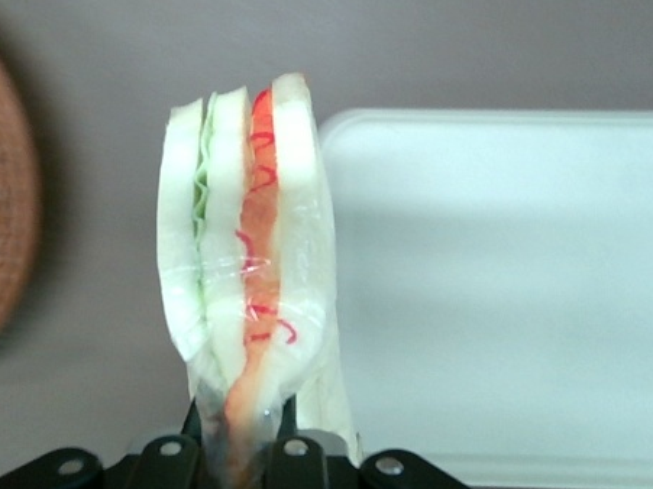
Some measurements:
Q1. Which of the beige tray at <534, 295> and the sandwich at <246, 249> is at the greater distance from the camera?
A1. That would be the beige tray.

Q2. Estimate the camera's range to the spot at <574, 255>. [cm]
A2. Roughly 39 centimetres.

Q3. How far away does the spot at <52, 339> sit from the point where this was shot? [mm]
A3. The depth is 396 millimetres.

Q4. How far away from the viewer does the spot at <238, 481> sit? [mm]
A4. Roughly 124 millimetres.

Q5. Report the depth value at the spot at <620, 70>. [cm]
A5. Approximately 36 centimetres.

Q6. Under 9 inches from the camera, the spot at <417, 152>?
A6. no

